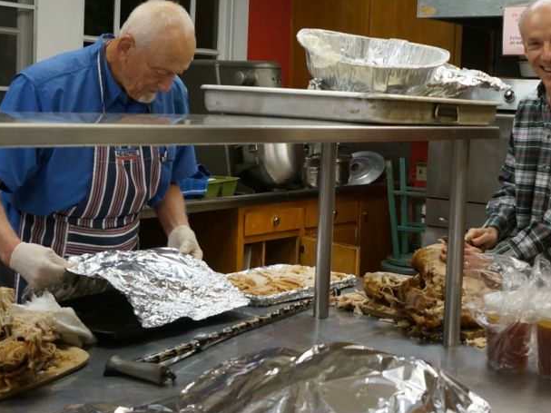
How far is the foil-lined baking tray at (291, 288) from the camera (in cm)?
238.3
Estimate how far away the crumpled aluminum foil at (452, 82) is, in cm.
190.6
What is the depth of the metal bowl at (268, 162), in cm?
460.2
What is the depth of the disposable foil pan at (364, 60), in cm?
180.6
